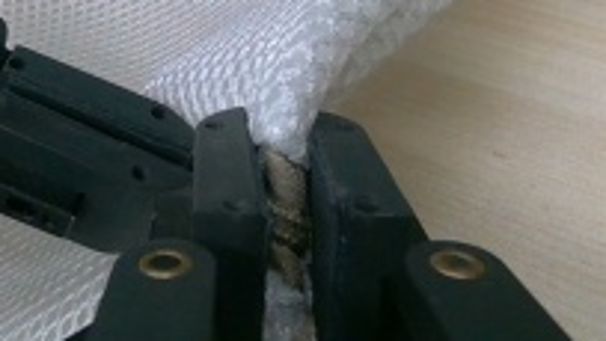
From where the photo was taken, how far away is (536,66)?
0.617 feet

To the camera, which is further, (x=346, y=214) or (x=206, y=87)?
(x=206, y=87)

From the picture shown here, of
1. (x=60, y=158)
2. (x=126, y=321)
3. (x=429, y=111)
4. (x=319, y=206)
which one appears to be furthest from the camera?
(x=429, y=111)

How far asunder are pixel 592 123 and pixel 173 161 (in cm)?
12.3

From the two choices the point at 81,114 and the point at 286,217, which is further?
the point at 81,114

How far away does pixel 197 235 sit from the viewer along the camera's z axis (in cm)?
7.5

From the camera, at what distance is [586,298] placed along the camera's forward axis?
16.5 centimetres

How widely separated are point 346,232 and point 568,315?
10.9 centimetres

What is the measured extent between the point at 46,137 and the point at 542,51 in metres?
0.139

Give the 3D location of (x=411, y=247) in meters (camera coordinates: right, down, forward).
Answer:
(0.012, 0.009, 0.076)

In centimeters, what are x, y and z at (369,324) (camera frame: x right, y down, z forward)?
(0.7, 1.8, 7.9)

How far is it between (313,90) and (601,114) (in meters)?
0.108

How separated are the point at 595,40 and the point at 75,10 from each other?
6.20 inches

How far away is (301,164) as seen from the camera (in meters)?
0.098

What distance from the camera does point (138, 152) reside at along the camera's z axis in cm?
11.1

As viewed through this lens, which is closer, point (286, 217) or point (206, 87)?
point (286, 217)

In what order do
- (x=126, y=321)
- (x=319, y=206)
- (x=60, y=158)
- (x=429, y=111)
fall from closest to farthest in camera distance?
(x=126, y=321)
(x=319, y=206)
(x=60, y=158)
(x=429, y=111)

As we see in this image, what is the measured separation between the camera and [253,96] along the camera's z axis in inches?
4.25

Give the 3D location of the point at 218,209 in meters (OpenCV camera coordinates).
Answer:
(-0.010, 0.004, 0.075)

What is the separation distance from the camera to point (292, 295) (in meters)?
0.095

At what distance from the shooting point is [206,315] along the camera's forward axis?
62 mm

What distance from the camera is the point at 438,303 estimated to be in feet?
0.218

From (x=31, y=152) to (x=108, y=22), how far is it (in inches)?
4.21
